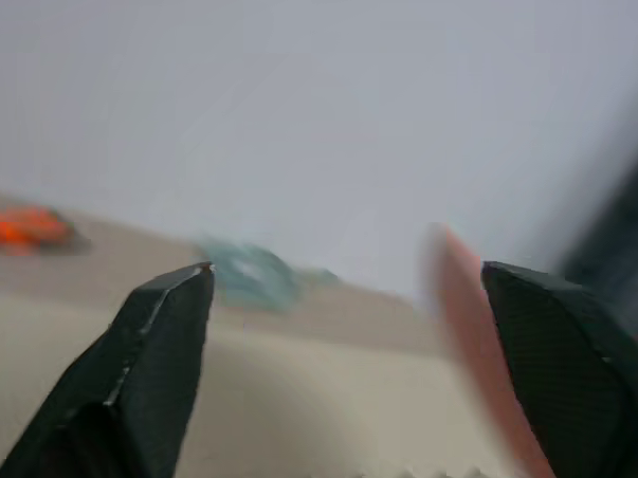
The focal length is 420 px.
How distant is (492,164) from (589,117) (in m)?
0.226

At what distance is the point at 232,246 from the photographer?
623 mm

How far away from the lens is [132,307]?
0.228 feet

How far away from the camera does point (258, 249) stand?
66.1cm

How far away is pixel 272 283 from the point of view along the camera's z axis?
0.612 metres

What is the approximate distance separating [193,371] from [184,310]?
0.046 ft

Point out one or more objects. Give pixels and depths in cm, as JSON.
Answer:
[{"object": "teal packet", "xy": [250, 275], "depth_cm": 58.5}]

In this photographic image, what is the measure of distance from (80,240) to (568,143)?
86.2cm

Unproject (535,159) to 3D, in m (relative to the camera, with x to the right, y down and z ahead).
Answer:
(0.421, -0.156, 0.814)

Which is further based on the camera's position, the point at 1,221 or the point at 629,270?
the point at 629,270

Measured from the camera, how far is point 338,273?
30.17 inches

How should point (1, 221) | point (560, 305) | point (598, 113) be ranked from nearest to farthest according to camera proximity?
1. point (560, 305)
2. point (1, 221)
3. point (598, 113)

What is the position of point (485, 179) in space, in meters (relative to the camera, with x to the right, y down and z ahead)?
(0.312, -0.113, 0.790)

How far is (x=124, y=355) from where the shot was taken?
0.197 ft

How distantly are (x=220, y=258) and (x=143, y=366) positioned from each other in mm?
529

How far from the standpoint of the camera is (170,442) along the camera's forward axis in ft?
0.234

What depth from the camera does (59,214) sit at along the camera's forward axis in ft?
1.619
